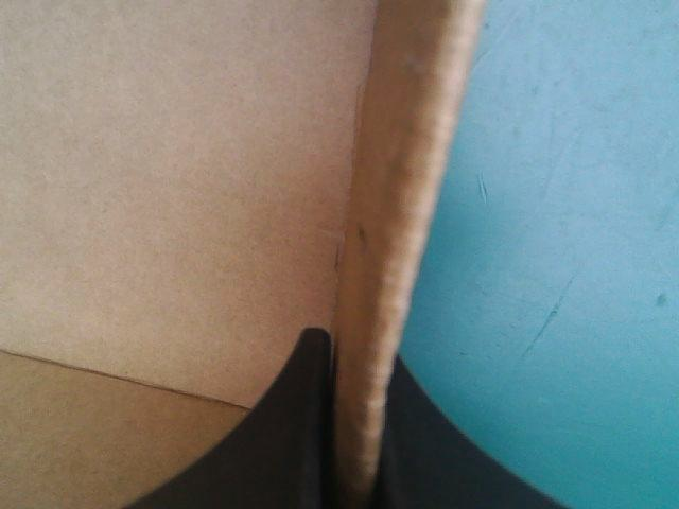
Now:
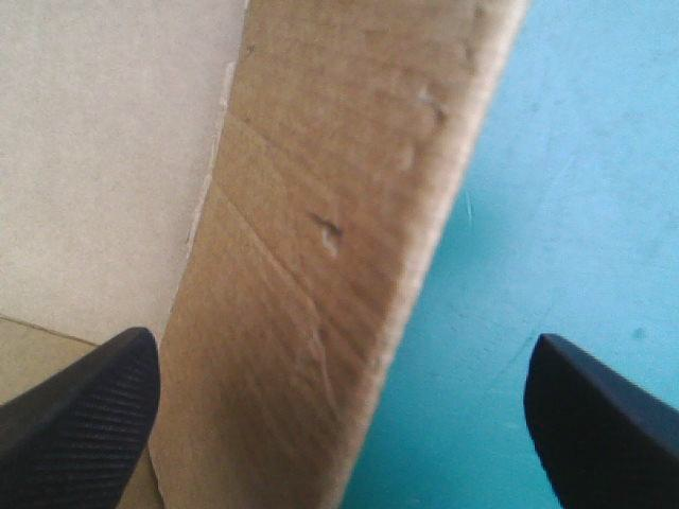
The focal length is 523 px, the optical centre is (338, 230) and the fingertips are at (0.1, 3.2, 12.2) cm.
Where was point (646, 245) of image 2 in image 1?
[658, 212]
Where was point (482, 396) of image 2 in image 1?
[512, 372]
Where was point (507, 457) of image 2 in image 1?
[543, 432]
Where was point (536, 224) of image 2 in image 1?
[548, 199]
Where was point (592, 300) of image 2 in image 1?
[611, 270]
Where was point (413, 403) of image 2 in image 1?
[445, 382]
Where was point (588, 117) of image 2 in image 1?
[586, 94]
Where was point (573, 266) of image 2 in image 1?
[588, 238]
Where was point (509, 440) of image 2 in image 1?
[544, 415]
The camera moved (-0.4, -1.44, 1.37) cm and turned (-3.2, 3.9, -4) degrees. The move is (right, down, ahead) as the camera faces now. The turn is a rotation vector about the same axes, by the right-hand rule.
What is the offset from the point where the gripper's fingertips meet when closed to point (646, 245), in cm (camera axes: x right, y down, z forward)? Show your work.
Same point in image 1: (658, 212)
Lens distortion: small
Without the rotation = (658, 212) rotated by (3.2, -3.9, 4) degrees = (613, 204)
Parallax in y = 204 - 245 = -41 px
Pixels from centre = 204 - 230 = -26 px
Depth = (focal length · move down - pixels from centre · move ahead) / parallax = (523 · (-1.44) - (-26) · 1.37) / (-41) = (-753.12 - (-35.62)) / (-41) = -717.5 / (-41) = 17.5 cm
Right of the camera = (x - centre x) · depth / focal length = (646 - 338) · 17.5 / 523 = 10.3 cm
Down from the camera = (y - centre y) · depth / focal length = (245 - 230) · 17.5 / 523 = 0.5 cm
Offset = (right, down, depth) - fingertips = (10.3, 0.5, 17.5) - (0.1, 3.2, 12.2) = (10.2, -2.7, 5.3) cm
Between the fingers? no
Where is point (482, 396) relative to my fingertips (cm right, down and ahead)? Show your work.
Same point in image 1: (512, 372)
Lens distortion: small
Without the rotation = (512, 372) rotated by (3.2, -3.9, 4) degrees = (462, 349)
Parallax in y = 349 - 396 = -47 px
Pixels from centre = 349 - 230 = 119 px
Depth = (focal length · move down - pixels from centre · move ahead) / parallax = (523 · (-1.44) - 119 · 1.37) / (-47) = (-753.12 - 163.03) / (-47) = -916.15 / (-47) = 19.5 cm
Right of the camera = (x - centre x) · depth / focal length = (482 - 338) · 19.5 / 523 = 5.4 cm
Down from the camera = (y - centre y) · depth / focal length = (396 - 230) · 19.5 / 523 = 6.2 cm
Offset = (right, down, depth) - fingertips = (5.4, 6.2, 19.5) - (0.1, 3.2, 12.2) = (5.3, 3.0, 7.3) cm
Between the fingers? no
